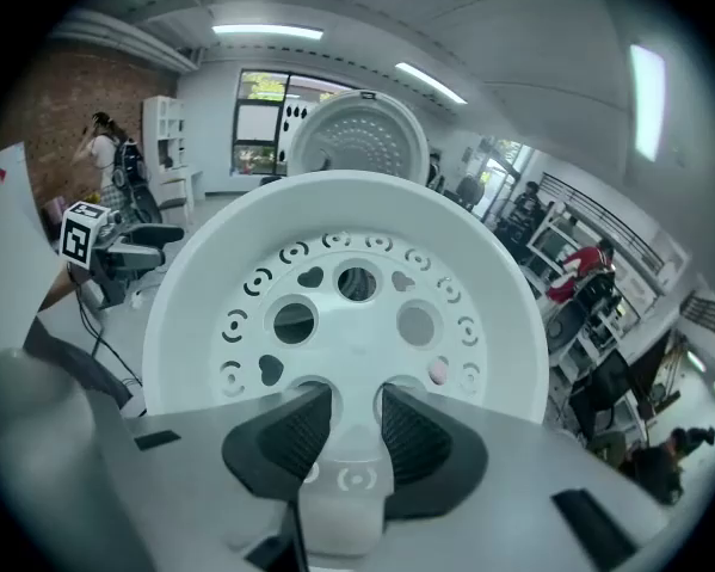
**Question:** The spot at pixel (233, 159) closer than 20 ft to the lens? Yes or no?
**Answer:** Yes.

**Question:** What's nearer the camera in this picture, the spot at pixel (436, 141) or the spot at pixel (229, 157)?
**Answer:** The spot at pixel (229, 157).

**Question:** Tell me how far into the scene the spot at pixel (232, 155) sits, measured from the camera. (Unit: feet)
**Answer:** Around 8.9 ft.

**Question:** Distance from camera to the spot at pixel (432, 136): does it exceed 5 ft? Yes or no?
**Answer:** Yes.

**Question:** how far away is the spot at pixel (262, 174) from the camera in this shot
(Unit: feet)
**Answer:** Around 10.6 ft.

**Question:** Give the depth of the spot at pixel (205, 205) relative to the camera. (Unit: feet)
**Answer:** Around 8.4 ft.

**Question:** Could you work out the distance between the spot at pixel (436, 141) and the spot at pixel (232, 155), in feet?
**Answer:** Around 14.1 ft.

